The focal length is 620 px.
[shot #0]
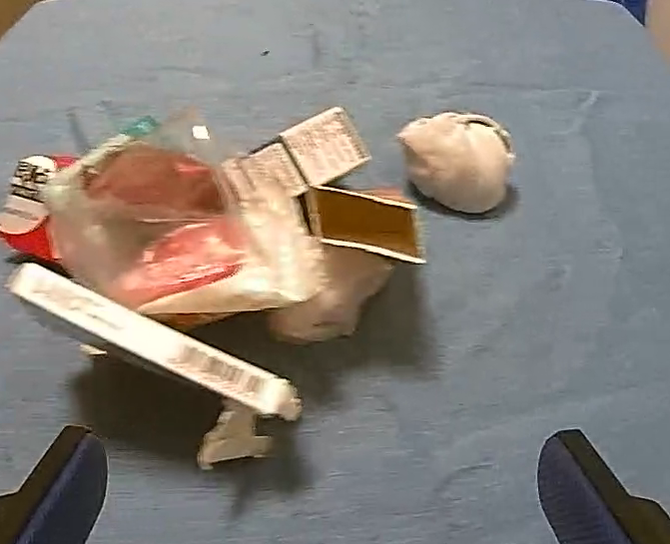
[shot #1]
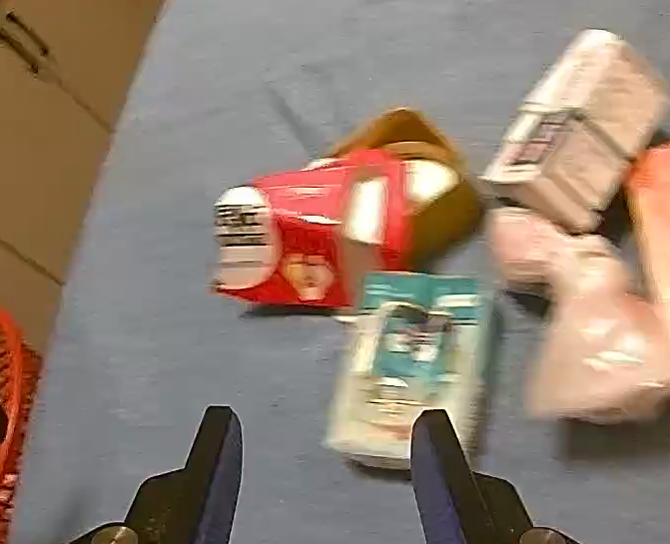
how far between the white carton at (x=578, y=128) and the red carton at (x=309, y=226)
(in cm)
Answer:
11.9 cm
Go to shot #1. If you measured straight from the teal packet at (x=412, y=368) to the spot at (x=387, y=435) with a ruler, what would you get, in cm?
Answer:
2.8 cm
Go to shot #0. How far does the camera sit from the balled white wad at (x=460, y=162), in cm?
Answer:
34.6 cm
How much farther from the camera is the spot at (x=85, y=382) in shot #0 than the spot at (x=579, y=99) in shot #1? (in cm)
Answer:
5.7 cm
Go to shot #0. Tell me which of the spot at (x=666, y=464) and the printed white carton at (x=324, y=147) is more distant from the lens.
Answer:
The printed white carton at (x=324, y=147)
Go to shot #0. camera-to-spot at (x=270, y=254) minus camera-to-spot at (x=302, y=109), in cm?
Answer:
-18.7 cm
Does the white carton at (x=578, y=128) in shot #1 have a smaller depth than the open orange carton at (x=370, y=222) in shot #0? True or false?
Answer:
True
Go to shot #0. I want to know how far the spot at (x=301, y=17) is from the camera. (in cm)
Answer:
56.0 cm
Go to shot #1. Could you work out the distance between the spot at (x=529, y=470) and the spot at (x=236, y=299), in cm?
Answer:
17.4 cm
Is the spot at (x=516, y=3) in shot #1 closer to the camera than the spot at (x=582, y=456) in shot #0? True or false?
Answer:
False
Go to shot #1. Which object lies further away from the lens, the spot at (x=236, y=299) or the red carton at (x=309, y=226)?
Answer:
The spot at (x=236, y=299)
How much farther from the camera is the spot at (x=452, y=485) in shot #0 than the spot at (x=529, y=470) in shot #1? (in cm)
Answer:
3.3 cm
